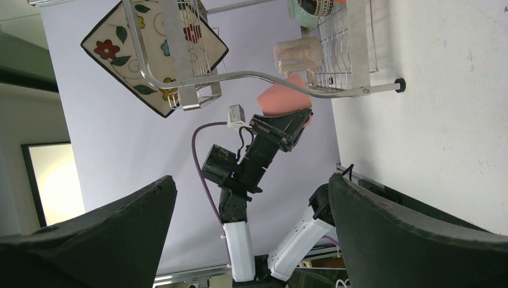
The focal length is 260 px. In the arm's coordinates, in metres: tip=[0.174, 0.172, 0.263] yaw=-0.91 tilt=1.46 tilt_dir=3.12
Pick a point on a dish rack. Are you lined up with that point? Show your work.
Dish rack: pixel (351, 40)
Where the gripper would land, going straight down: right of the image
Offset right in the image ≈ -0.104 m
Offset up in the image ≈ -0.294 m
Image right, in the arm's axes = (cos(yaw), sin(yaw)) = (cos(-0.91), sin(-0.91)) = (0.614, -0.790)
Image up, in the arm's axes = (-sin(yaw), cos(yaw)) = (0.790, 0.614)
Move = offset right × image right + offset up × image up = -0.104 × (0.614, -0.790) + (-0.294) × (0.790, 0.614) = (-0.296, -0.098) m
Goal = tip + move = (0.174, 0.172) + (-0.296, -0.098) = (-0.122, 0.074) m
Length of the move = √((-0.296)² + (-0.098)²) = 0.312 m
Lined up (within 0.02 m)? 0.312 ≥ 0.02, so no
